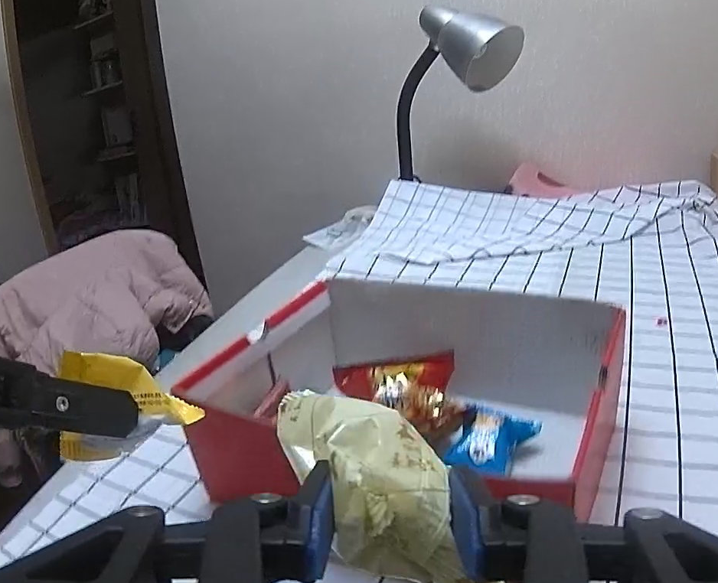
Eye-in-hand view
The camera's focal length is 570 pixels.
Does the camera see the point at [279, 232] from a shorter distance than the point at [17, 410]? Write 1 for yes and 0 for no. 0
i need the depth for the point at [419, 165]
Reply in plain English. I'd say 124.5 centimetres.
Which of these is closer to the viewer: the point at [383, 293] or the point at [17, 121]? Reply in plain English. The closer one is the point at [383, 293].
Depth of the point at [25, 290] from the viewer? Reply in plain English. 109.3 centimetres from the camera.
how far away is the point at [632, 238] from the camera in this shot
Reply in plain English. Around 85.8 centimetres.
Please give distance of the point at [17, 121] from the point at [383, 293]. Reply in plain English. Just about 209.8 centimetres.
